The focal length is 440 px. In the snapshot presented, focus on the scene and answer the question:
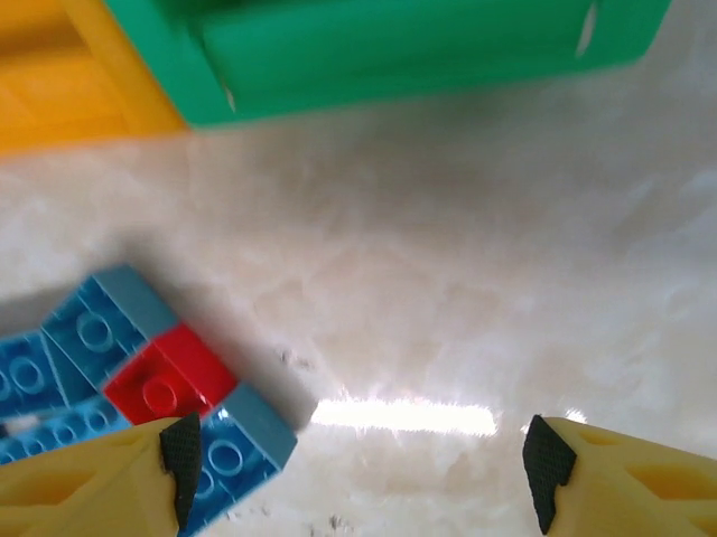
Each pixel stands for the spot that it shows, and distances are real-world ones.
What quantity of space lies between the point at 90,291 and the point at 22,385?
0.160ft

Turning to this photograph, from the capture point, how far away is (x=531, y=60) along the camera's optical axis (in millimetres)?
107

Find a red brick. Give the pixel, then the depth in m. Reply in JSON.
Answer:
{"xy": [168, 380], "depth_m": 0.154}

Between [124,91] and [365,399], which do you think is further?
[365,399]

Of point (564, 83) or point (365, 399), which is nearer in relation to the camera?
point (564, 83)

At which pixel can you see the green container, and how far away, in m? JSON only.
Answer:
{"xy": [392, 56], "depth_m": 0.108}

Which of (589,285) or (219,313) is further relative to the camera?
(219,313)

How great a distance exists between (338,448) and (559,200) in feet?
0.40

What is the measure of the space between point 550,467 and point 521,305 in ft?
0.25

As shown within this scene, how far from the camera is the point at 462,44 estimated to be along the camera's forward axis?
105mm

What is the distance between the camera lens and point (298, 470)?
0.18 m

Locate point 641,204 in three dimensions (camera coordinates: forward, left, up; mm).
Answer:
(138, -89, 22)

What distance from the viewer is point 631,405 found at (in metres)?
0.15

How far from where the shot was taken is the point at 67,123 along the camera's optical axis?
0.13m

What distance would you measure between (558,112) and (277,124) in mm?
92

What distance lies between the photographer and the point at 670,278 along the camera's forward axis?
14.1cm

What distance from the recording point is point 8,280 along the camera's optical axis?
0.603 ft

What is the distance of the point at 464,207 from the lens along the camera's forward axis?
0.15 metres

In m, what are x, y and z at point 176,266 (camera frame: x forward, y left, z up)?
(0.169, 0.070, 0.003)
